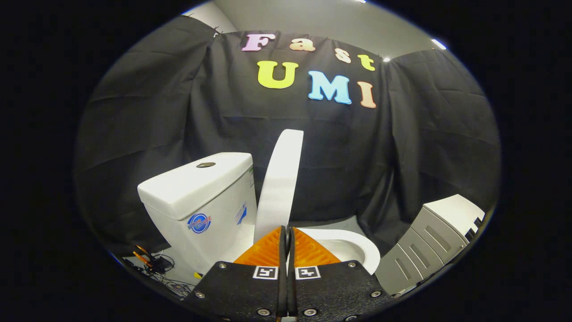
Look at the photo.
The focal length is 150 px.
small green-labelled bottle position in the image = can't see any small green-labelled bottle
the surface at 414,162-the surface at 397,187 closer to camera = the surface at 414,162
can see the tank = true
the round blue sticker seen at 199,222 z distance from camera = 17.7 cm
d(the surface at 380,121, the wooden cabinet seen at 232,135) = not in view
